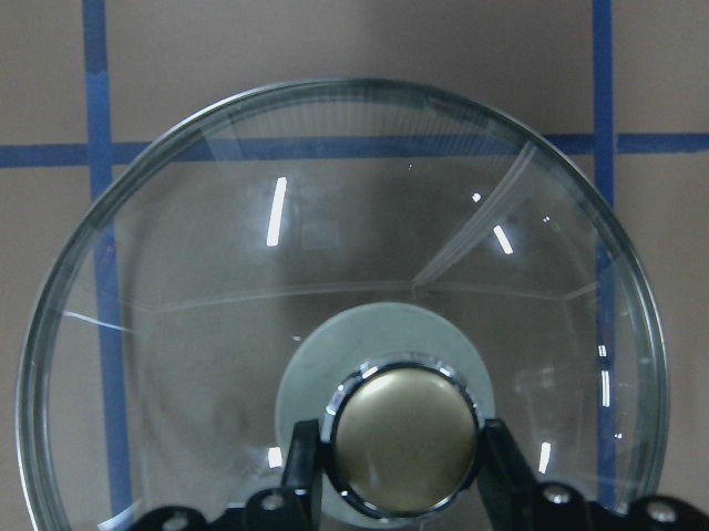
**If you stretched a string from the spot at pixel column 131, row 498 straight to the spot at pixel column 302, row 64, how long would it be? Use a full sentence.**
Going straight from the spot at pixel column 131, row 498 to the spot at pixel column 302, row 64 covers 21.4 cm.

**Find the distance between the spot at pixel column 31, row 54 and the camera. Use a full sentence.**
The range from the camera to the spot at pixel column 31, row 54 is 22.3 cm.

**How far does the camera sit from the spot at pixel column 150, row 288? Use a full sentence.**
The camera sees the spot at pixel column 150, row 288 at a depth of 22.9 cm.

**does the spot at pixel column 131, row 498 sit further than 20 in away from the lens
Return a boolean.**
false

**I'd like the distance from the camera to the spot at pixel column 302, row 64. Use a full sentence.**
The distance between the lens and the spot at pixel column 302, row 64 is 23.3 cm.

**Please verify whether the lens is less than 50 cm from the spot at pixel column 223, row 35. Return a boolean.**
true

